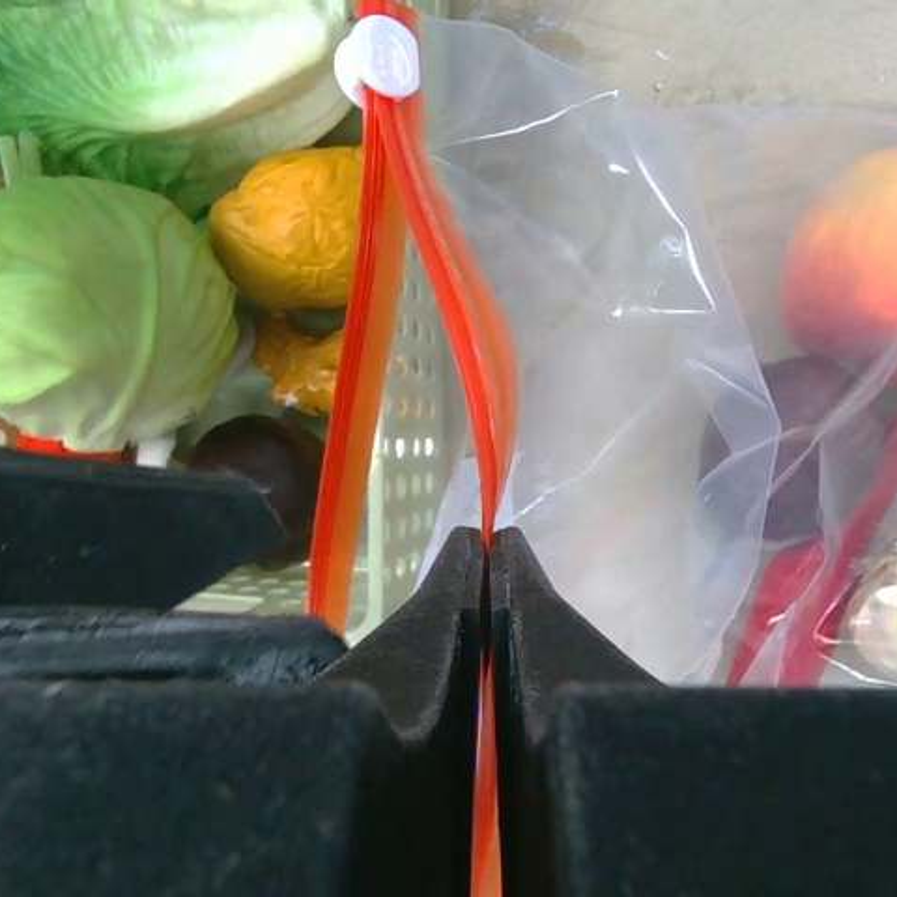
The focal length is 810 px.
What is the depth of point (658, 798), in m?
0.031
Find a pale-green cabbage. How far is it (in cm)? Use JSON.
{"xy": [90, 309], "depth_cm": 26.3}
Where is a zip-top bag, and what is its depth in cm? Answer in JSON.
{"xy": [623, 318], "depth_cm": 32.5}
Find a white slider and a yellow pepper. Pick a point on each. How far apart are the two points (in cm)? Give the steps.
White slider: at (376, 62), depth ≈ 15.1 cm
Yellow pepper: at (286, 225), depth ≈ 30.6 cm
Difference in the image plane ≈ 5.9 cm
Depth difference = 30.6 − 15.1 = 15.5 cm
Total distance = √(difference in the image plane² + depth difference²) = √(5.9² + 15.5²) = 16.6 cm
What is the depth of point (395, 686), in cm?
7.8
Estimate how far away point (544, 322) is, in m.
0.333
